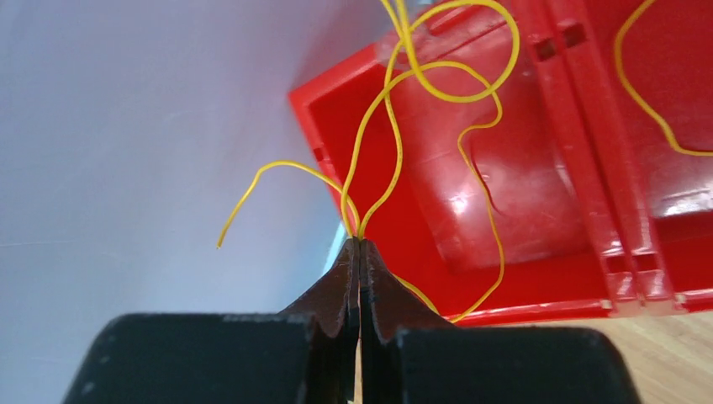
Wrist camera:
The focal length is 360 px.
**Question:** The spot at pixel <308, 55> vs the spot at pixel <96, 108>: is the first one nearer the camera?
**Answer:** No

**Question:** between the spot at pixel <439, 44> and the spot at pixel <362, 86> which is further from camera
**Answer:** The spot at pixel <362, 86>

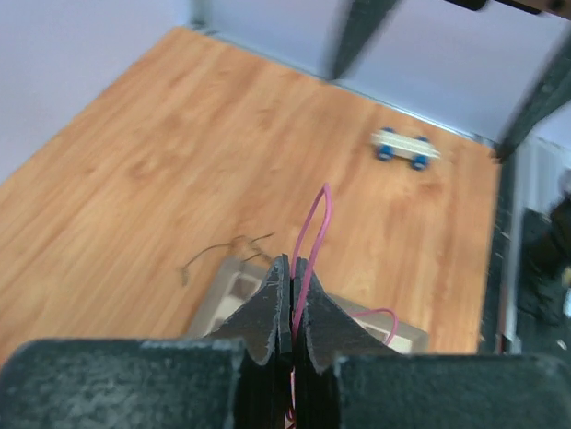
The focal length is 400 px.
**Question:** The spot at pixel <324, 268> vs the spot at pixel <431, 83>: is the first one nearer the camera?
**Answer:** Yes

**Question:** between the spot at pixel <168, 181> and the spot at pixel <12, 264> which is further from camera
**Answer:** The spot at pixel <168, 181>

